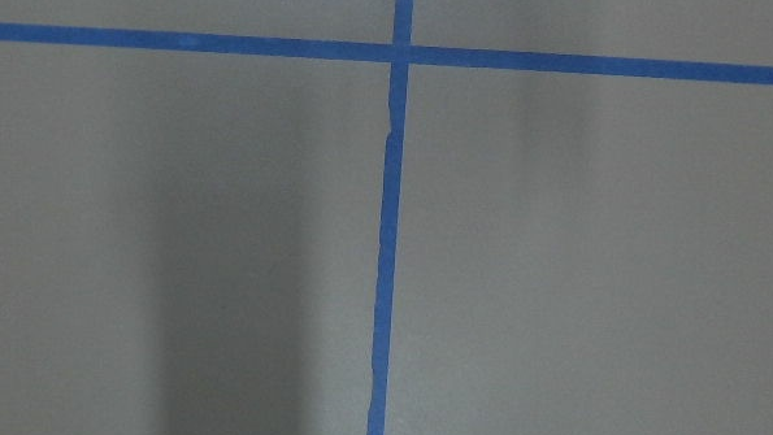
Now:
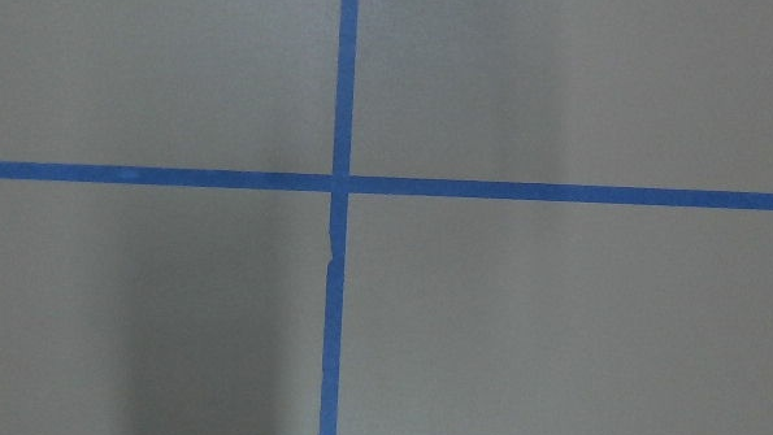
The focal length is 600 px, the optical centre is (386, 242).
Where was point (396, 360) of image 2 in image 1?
[453, 234]
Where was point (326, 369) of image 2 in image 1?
[383, 241]
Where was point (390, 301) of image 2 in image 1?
[448, 176]
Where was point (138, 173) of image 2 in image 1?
[198, 40]
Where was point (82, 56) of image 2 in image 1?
out of view
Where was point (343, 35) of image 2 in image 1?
out of view
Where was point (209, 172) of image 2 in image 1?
[269, 39]
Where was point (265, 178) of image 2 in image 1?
[325, 47]
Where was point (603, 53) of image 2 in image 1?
out of view
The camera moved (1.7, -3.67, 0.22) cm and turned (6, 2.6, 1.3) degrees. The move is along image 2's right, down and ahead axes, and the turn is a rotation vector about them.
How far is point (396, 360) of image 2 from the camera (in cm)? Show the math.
Match in image 1: (453, 234)
Lens distortion: small
With the camera's turn undone = (453, 234) rotated by (-6, -2.6, -1.3) degrees = (426, 296)
Disparity in y = 296 − 360 = -64 px
Pixels from centre = 296 − 242 = 54 px
Depth = (focal length × move down − pixels from centre × move ahead) / disparity = (600 × (-3.67) − 54 × 0.22) / (-64) = (-2202 − 11.88) / (-64) = -2213.88 / (-64) = 34.6 cm
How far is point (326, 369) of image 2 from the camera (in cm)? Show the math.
Match in image 1: (383, 241)
Lens distortion: small
With the camera's turn undone = (383, 241) rotated by (-6, -2.6, -1.3) degrees = (356, 304)
Disparity in y = 304 − 369 = -65 px
Pixels from centre = 304 − 242 = 62 px
Depth = (focal length × move down − pixels from centre × move ahead) / disparity = (600 × (-3.67) − 62 × 0.22) / (-65) = (-2202 − 13.64) / (-65) = -2215.64 / (-65) = 34.1 cm
